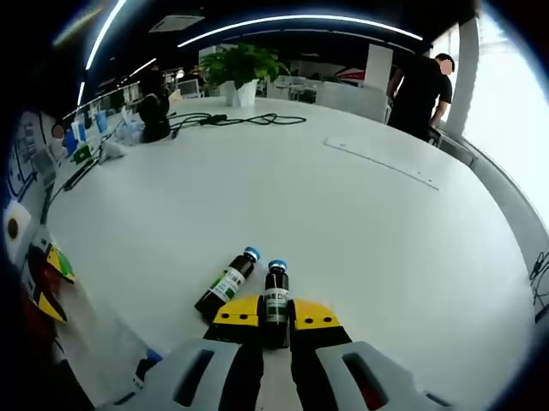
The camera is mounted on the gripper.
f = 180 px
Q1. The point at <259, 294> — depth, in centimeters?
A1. 13.1

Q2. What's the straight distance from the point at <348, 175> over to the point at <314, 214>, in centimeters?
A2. 12.3

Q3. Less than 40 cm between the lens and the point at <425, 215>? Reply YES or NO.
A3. YES

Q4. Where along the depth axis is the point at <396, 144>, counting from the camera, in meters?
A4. 0.481

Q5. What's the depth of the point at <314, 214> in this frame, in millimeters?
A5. 206

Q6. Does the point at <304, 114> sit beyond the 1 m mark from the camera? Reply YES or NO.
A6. NO

